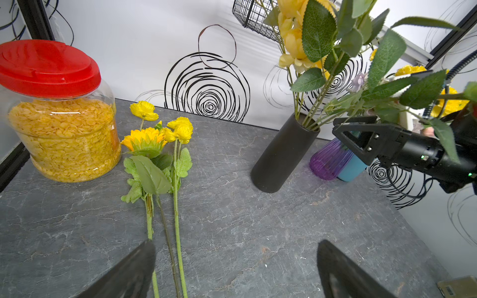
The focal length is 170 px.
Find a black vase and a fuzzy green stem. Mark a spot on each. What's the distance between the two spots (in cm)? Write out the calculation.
Black vase: pixel (284, 153), depth ≈ 38.1 cm
Fuzzy green stem: pixel (176, 207), depth ≈ 35.3 cm
Difference in the image plane ≈ 25.9 cm
Depth difference = 38.1 - 35.3 = 2.8 cm
Straight-line distance = √(difference in the image plane² + depth difference²) = √(25.9² + 2.8²) = 26.1 cm
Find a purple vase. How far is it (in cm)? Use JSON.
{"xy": [330, 159], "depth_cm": 57.6}
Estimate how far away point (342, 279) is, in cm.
7.2
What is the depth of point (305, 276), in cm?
36.4
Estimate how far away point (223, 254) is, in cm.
33.6
